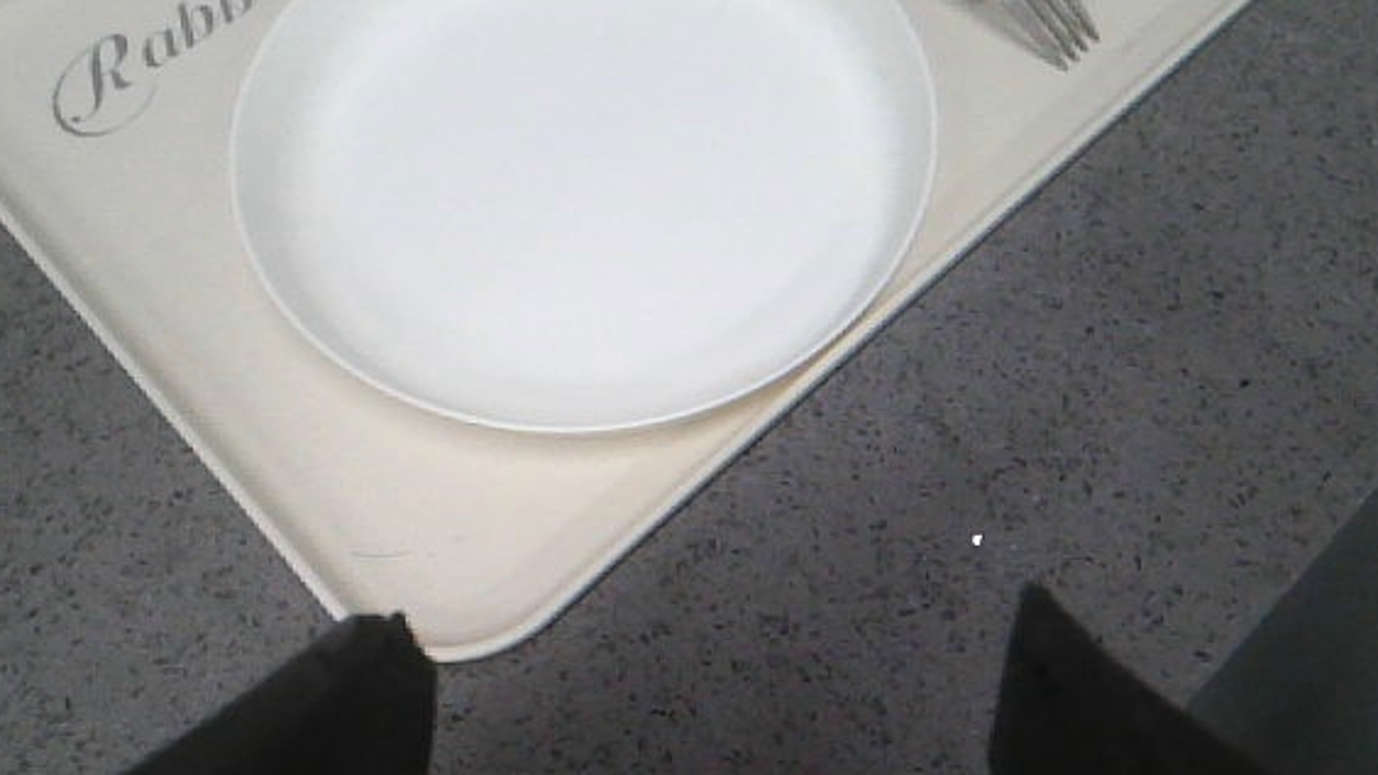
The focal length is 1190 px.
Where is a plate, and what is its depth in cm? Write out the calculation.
Position in the image: (582, 167)
Edge pixels: (233, 166), (932, 166)
Size in pixels = 932 - 233 = 699 px
Physical size ≈ 18.3 cm
Depth = focal length * physical size / size in pixels = 1190 * 18.3 / 699 = 31.2 cm
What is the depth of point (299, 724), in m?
0.088
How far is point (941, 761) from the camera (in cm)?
26.5
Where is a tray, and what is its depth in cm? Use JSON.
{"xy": [94, 47], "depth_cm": 35.8}
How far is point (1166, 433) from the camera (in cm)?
29.9
